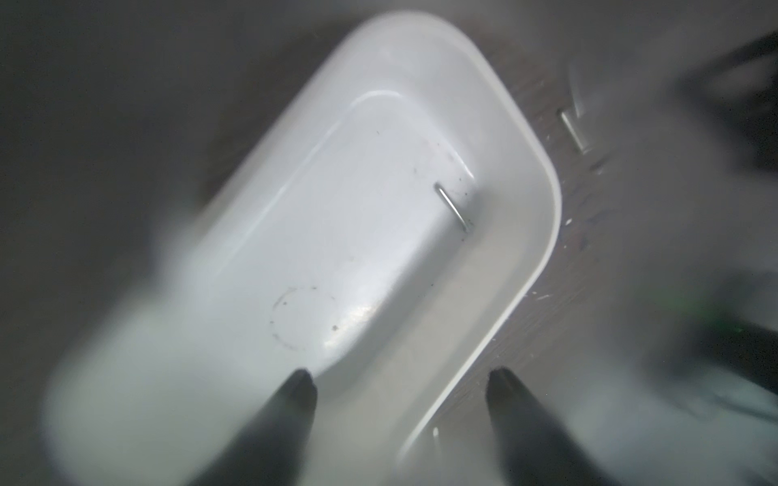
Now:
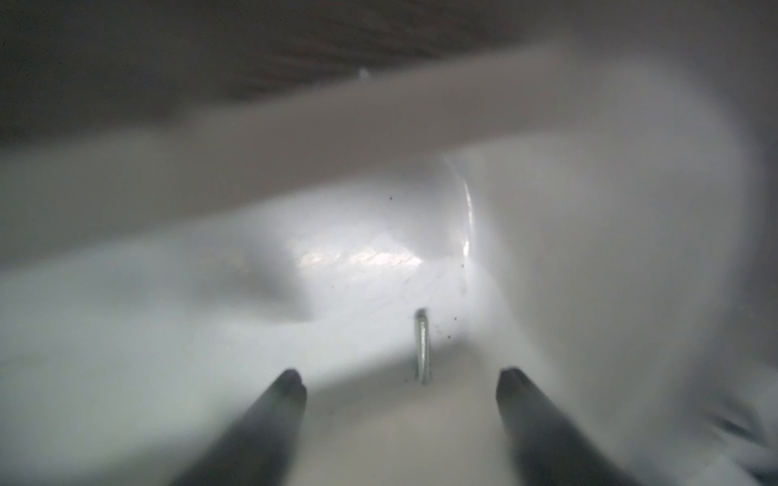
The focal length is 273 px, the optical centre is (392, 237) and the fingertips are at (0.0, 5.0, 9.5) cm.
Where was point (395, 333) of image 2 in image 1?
[432, 207]
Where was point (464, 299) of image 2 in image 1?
[455, 163]
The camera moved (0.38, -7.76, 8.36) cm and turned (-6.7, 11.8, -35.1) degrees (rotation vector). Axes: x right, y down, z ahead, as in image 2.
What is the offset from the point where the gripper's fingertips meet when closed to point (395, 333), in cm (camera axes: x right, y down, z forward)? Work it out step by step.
Match in image 1: (432, 207)
Lens distortion: small
With the camera's turn undone = (432, 207) rotated by (6.7, -11.8, 35.1) degrees = (399, 189)
Parallax in y = 189 − 333 = -144 px
Pixels from centre = 189 − 237 = -48 px
Depth = (focal length × move down − pixels from centre × move ahead) / parallax = (273 × (-7.76) − (-48) × 8.36) / (-144) = (-2118.48 − (-401.28)) / (-144) = -1717.2 / (-144) = 11.9 cm
Right of the camera ≈ 0.2 cm
Down from the camera ≈ 3.9 cm
Offset = (right, down, depth) − fingertips = (0.2, 3.9, 11.9) − (0.0, 5.0, 9.5) = (0.2, -1.1, 2.4) cm
If I closed now, would that point be between the fingertips? no
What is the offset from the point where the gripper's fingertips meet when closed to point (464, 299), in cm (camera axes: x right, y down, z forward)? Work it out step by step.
Match in image 1: (455, 163)
Lens distortion: small
With the camera's turn undone = (455, 163) rotated by (6.7, -11.8, 35.1) degrees = (442, 167)
Parallax in y = 167 − 299 = -132 px
Pixels from centre = 167 − 237 = -70 px
Depth = (focal length × move down − pixels from centre × move ahead) / parallax = (273 × (-7.76) − (-70) × 8.36) / (-132) = (-2118.48 − (-585.2)) / (-132) = -1533.28 / (-132) = 11.6 cm
Right of the camera ≈ 3.1 cm
Down from the camera ≈ 2.5 cm
Offset = (right, down, depth) − fingertips = (3.1, 2.5, 11.6) − (0.0, 5.0, 9.5) = (3.1, -2.5, 2.1) cm
If I closed now, would that point be between the fingertips? no
